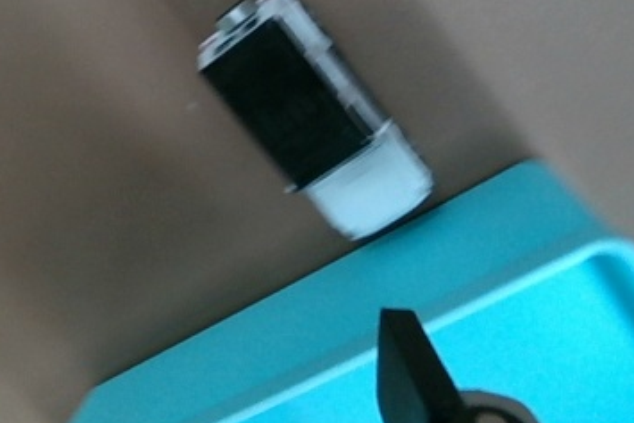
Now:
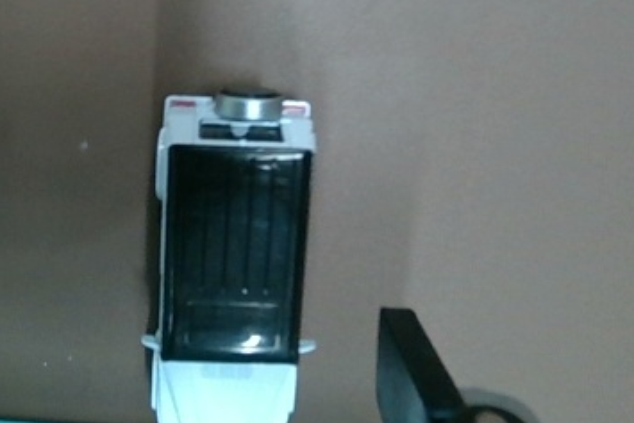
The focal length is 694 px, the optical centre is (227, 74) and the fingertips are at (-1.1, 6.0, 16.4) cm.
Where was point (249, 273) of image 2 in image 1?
[304, 106]
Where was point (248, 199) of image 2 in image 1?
[264, 69]
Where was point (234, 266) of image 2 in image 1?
[292, 108]
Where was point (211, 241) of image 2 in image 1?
[266, 107]
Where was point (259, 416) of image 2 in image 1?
[399, 189]
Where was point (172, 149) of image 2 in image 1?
[202, 74]
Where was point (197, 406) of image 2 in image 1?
[356, 207]
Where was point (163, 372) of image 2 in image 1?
[311, 200]
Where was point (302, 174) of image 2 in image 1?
[281, 32]
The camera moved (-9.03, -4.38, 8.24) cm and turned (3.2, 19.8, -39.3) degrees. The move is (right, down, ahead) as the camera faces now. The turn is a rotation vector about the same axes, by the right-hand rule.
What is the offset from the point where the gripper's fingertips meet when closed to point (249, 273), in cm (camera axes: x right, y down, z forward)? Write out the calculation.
In image 1: (304, 106)
Lens distortion: small
Without the rotation = (304, 106) rotated by (-3.2, -19.8, 39.3) degrees = (27, 105)
Shift in x = 27 - 249 = -222 px
Pixels from centre = 27 - 227 = -200 px
Depth = (focal length * move right - pixels from centre * move ahead) / shift = (694 * (-9.03) - (-200) * 8.24) / (-222) = (-6266.82 - (-1648)) / (-222) = -4618.82 / (-222) = 20.8 cm
Right of the camera = (x - centre x) * depth / focal length = (249 - 227) * 20.8 / 694 = 0.7 cm
Down from the camera = (y - centre y) * depth / focal length = (273 - 74) * 20.8 / 694 = 6.0 cm
From the fingertips = (right, down, depth) - fingertips = (0.7, 6.0, 20.8) - (-1.1, 6.0, 16.4) = (1.8, 0.0, 4.4) cm
Is that point where the fingertips would close? no
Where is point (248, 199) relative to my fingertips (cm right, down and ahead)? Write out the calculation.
In image 1: (264, 69)
Lens distortion: small
Without the rotation = (264, 69) rotated by (-3.2, -19.8, 39.3) degrees = (19, 49)
Shift in x = 19 - 248 = -229 px
Pixels from centre = 19 - 227 = -208 px
Depth = (focal length * move right - pixels from centre * move ahead) / shift = (694 * (-9.03) - (-208) * 8.24) / (-229) = (-6266.82 - (-1713.92)) / (-229) = -4552.9 / (-229) = 19.9 cm
Right of the camera = (x - centre x) * depth / focal length = (248 - 227) * 19.9 / 694 = 0.6 cm
Down from the camera = (y - centre y) * depth / focal length = (199 - 74) * 19.9 / 694 = 3.6 cm
From the fingertips = (right, down, depth) - fingertips = (0.6, 3.6, 19.9) - (-1.1, 6.0, 16.4) = (1.7, -2.4, 3.5) cm
Is that point where the fingertips would close? no
